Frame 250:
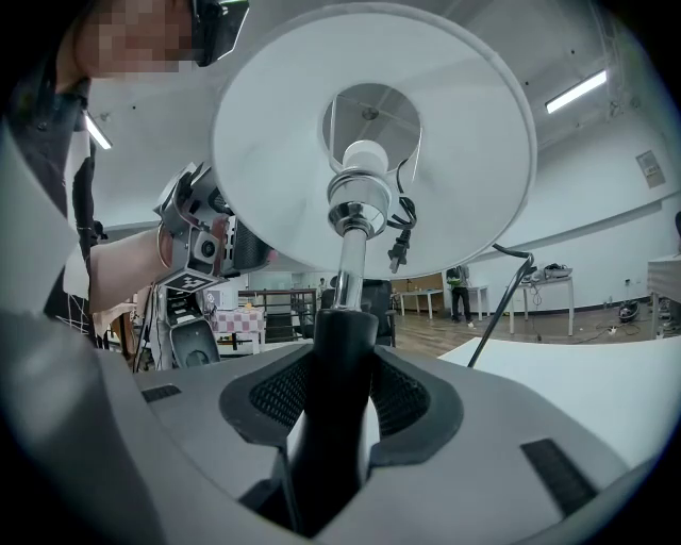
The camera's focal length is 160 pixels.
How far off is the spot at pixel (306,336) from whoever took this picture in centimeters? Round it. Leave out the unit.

219

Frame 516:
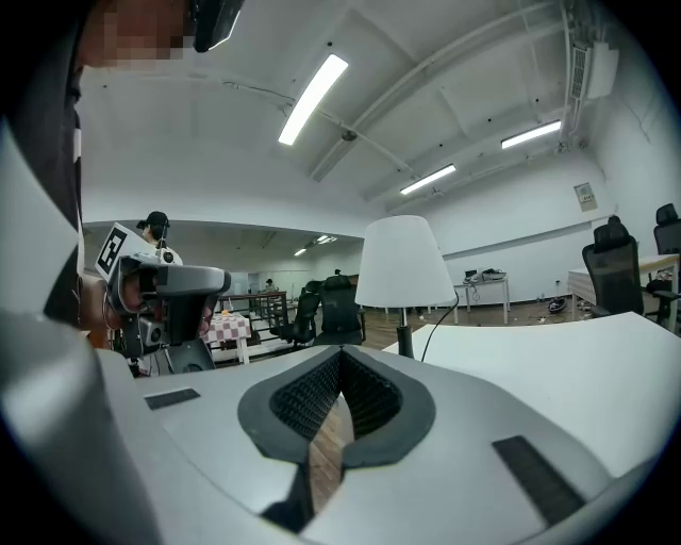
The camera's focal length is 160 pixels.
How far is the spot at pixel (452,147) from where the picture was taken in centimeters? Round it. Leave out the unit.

237

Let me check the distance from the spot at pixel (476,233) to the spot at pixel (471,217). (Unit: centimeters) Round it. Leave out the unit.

41

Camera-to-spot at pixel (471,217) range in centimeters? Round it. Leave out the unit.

318

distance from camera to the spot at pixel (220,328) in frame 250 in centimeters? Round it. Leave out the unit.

130

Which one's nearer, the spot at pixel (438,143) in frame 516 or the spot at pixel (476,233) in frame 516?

spot at pixel (438,143) in frame 516

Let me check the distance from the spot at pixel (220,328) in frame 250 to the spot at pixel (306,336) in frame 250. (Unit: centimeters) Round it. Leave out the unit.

118

